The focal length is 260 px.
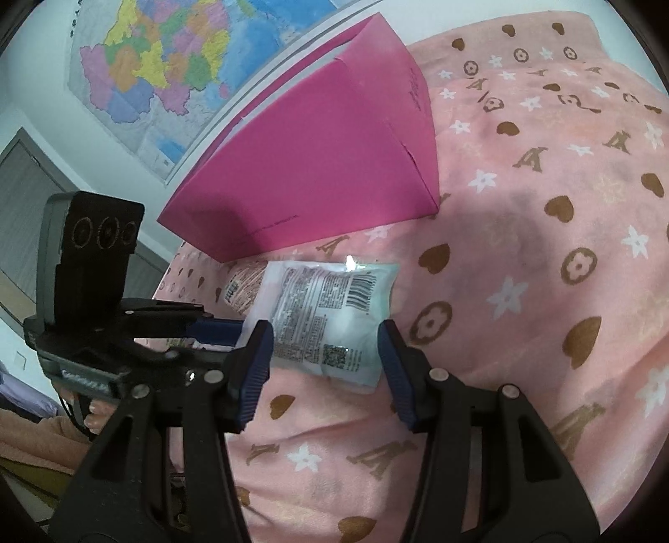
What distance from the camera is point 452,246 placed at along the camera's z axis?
124mm

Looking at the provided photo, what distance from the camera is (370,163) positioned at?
127 millimetres

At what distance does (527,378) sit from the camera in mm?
65

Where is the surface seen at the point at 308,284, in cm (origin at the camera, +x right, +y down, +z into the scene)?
(-0.9, 1.3, 15.1)

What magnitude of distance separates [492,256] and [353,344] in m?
0.08

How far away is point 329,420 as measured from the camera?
110mm

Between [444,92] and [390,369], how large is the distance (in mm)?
279

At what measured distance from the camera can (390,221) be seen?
164 mm

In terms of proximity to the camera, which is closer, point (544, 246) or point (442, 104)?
point (544, 246)

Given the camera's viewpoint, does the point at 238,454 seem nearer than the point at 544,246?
No

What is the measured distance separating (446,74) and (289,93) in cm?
26.4

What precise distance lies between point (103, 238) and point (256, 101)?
33.5 cm

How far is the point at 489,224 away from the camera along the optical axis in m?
0.12

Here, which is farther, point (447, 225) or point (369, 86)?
point (447, 225)

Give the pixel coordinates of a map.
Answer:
(167, 63)

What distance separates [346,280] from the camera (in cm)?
14.2

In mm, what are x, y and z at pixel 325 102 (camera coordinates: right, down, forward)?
(1, -73, 101)

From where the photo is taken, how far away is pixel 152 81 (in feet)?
1.25
